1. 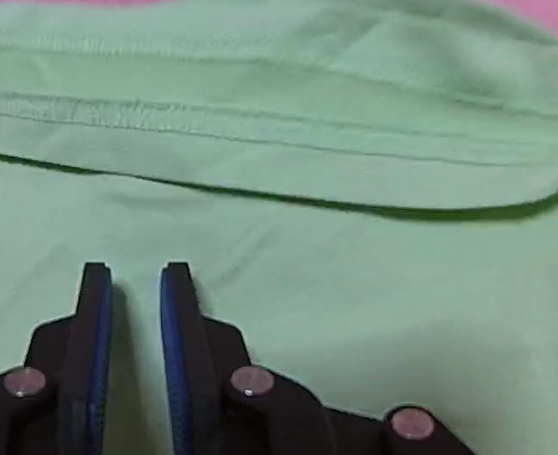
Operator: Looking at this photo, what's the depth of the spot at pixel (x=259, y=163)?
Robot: 12.9cm
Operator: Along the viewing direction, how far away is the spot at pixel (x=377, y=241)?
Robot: 12.2cm
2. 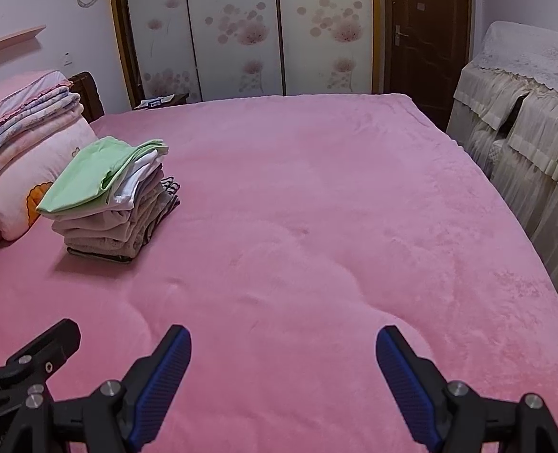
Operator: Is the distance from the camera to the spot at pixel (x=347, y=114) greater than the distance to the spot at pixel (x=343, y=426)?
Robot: yes
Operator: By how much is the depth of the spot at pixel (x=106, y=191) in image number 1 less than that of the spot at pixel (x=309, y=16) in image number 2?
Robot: 159.8cm
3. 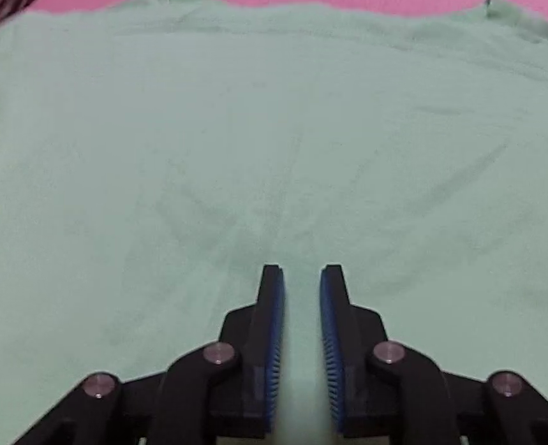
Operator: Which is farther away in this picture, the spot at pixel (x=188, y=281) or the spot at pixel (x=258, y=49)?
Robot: the spot at pixel (x=258, y=49)
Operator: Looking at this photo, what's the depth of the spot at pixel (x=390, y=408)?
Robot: 6.9cm
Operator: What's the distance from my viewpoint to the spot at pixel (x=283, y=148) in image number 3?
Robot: 14.4cm
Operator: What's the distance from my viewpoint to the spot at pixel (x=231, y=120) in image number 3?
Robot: 15.4cm
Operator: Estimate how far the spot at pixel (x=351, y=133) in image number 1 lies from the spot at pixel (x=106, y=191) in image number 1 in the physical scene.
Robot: 6.5cm
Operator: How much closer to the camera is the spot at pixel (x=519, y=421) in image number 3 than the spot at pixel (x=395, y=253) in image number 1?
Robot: 6.6cm
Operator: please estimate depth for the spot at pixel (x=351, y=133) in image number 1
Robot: 12.8cm
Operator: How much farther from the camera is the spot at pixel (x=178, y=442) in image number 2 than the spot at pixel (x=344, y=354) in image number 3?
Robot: 19.9cm
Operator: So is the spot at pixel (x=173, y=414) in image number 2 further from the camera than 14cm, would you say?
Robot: yes
